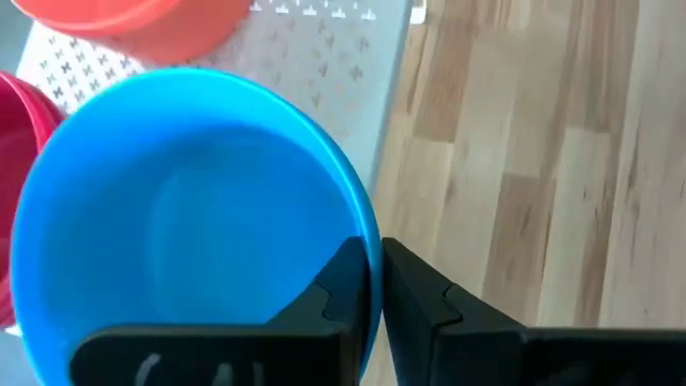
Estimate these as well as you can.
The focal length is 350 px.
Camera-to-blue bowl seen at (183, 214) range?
14.3 centimetres.

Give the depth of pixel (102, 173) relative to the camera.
12.8 centimetres.

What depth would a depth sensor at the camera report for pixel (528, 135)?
29.3 centimetres.

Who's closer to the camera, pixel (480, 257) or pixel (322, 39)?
Pixel (322, 39).

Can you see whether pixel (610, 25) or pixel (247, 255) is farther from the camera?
Pixel (610, 25).

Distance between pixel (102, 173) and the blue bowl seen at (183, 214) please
3.2 centimetres.

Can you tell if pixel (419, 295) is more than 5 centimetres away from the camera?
Yes.

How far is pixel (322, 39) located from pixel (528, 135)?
20.7 centimetres.

